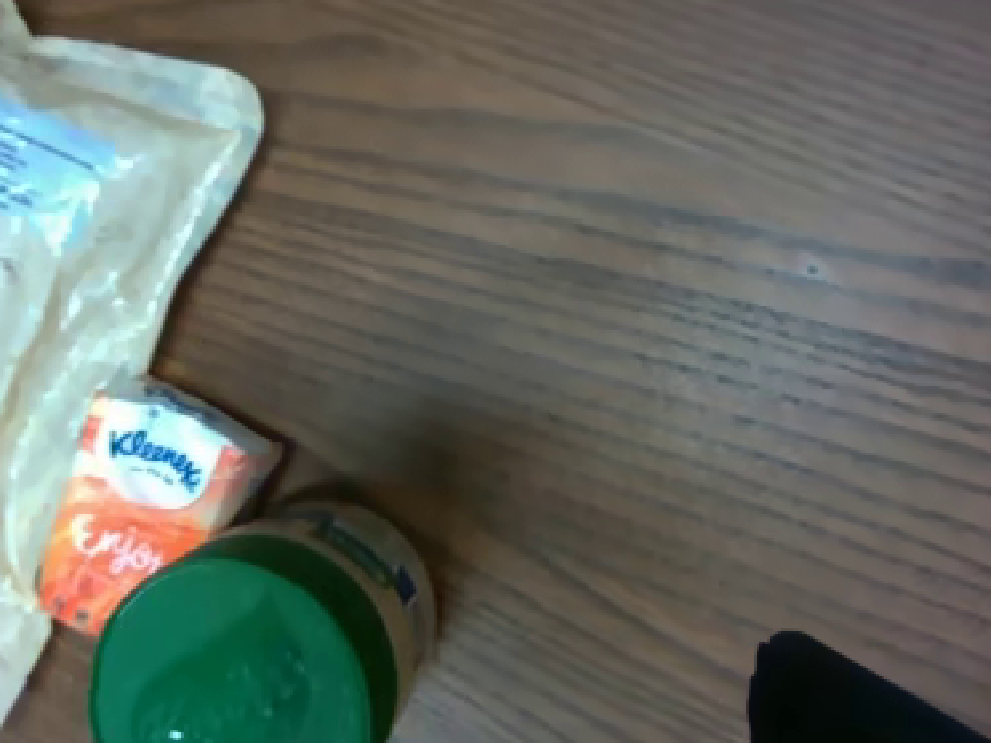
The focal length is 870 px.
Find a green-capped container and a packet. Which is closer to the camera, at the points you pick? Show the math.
Green-capped container: at (265, 640), depth ≈ 18.2 cm
Packet: at (171, 464), depth ≈ 24.5 cm
Comparison: 18.2 < 24.5
Closer: green-capped container
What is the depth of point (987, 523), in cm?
22.4
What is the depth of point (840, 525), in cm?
23.2
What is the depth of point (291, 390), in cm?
26.9
